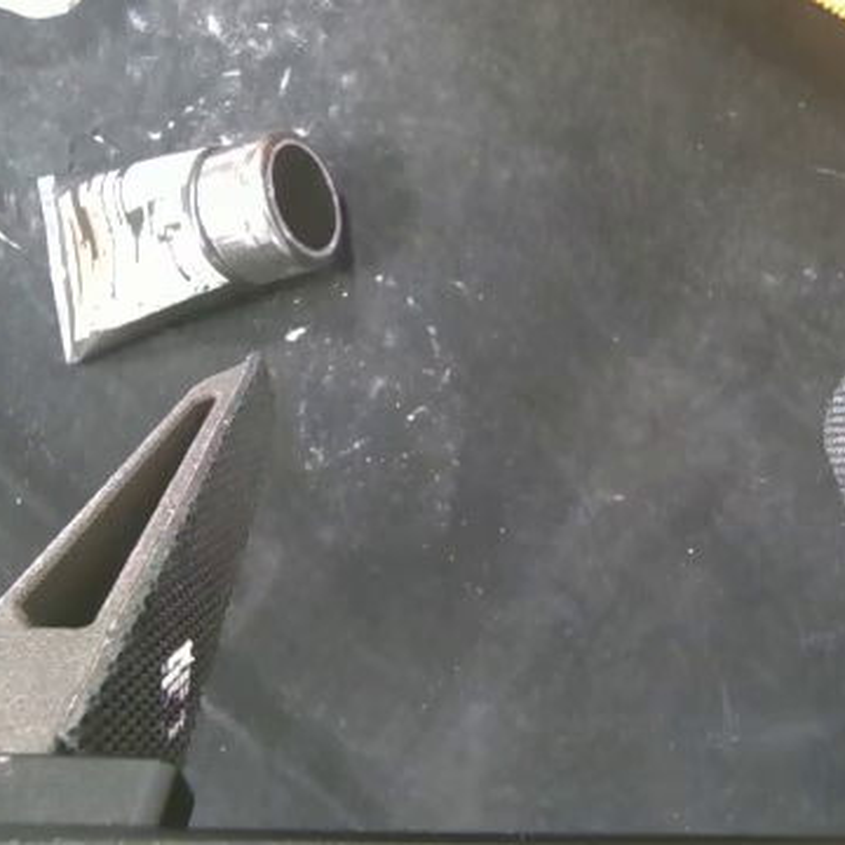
Question: What's the tube near <193, 238>'s width? Give it in inches. Leave out the unit.
Answer: 2.0

Question: What's the range from the camera to the tube near <193, 238>? Give it in inches. Leave out the unit.
Answer: 10.0

